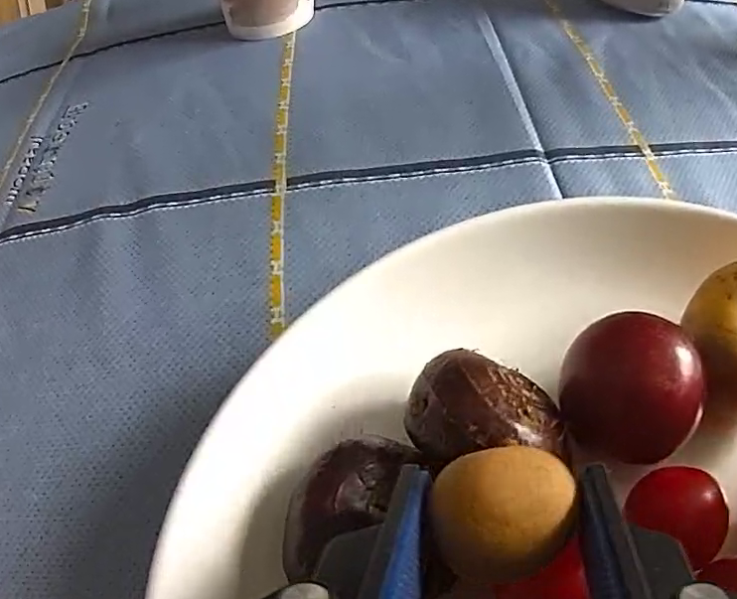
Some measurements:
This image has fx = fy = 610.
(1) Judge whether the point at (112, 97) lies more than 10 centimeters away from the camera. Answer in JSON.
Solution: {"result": true}
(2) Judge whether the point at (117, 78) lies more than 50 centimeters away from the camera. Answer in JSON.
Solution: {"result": false}
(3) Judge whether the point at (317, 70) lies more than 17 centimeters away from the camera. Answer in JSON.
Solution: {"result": true}
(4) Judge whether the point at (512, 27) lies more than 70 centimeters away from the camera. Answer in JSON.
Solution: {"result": false}
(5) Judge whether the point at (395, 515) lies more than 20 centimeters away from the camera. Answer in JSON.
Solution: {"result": false}
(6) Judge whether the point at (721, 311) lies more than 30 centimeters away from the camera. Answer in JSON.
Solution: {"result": false}
